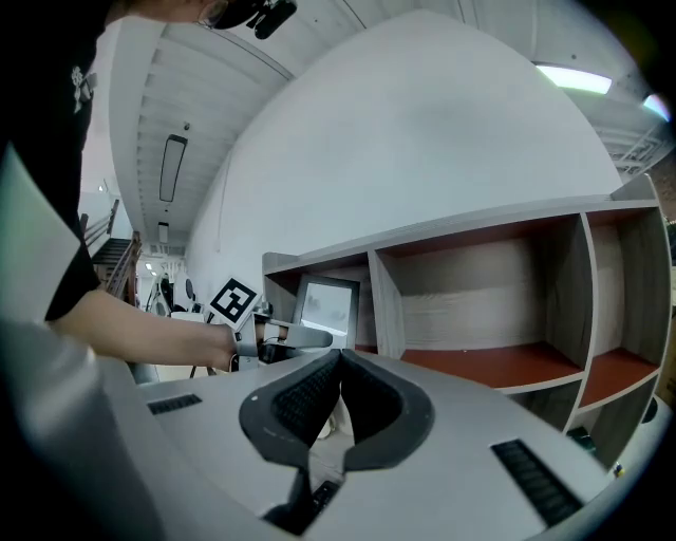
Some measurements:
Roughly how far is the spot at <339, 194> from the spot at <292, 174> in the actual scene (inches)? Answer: 11.5 in
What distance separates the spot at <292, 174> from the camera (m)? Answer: 0.577 m
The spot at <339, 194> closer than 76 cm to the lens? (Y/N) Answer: Y
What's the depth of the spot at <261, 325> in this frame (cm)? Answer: 20.6 cm
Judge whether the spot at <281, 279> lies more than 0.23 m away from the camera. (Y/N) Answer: Y
